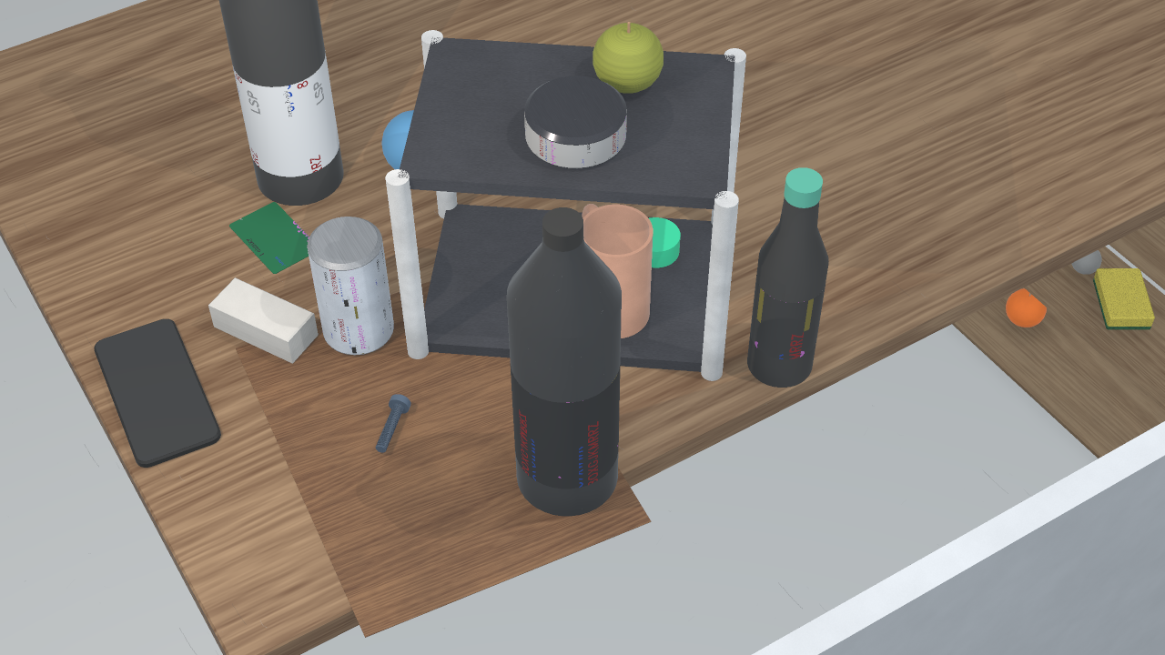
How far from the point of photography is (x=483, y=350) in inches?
59.84

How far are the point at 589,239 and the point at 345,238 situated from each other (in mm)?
219

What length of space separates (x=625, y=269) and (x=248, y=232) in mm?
411

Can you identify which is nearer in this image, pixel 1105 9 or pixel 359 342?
pixel 359 342

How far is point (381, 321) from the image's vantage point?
1.506 m

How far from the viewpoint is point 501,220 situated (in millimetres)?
1624

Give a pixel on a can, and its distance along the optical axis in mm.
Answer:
(575, 122), 1355 mm

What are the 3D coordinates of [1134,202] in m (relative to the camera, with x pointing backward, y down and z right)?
(-1.656, -0.125, 0.553)

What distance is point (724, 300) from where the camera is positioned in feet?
4.673

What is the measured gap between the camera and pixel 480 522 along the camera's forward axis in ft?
4.606

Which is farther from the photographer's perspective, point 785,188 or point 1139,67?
point 1139,67

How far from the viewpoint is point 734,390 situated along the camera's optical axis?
4.916 ft

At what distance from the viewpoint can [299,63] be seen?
1.530m

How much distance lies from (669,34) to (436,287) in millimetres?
458

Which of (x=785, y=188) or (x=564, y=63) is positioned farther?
(x=564, y=63)

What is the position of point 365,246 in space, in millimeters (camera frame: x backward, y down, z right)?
(-1449, -71, -190)

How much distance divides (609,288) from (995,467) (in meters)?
1.342

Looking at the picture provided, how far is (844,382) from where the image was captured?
2.534 meters
